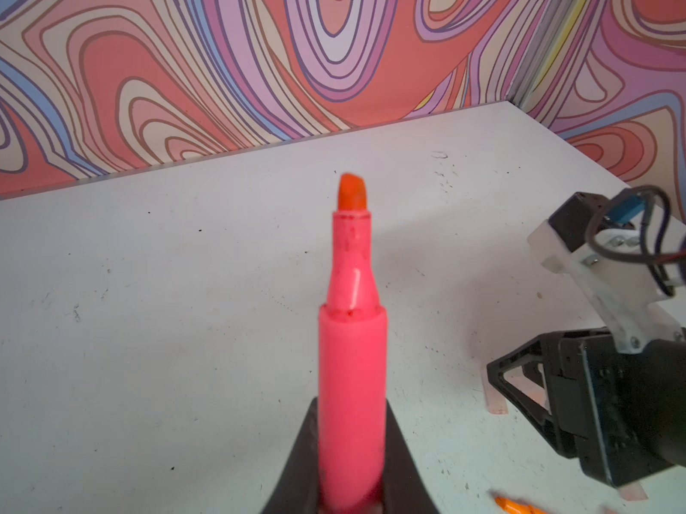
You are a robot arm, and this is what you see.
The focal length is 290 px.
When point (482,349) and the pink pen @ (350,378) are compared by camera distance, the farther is point (482,349).
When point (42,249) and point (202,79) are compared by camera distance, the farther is point (202,79).
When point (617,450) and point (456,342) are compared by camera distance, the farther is point (456,342).
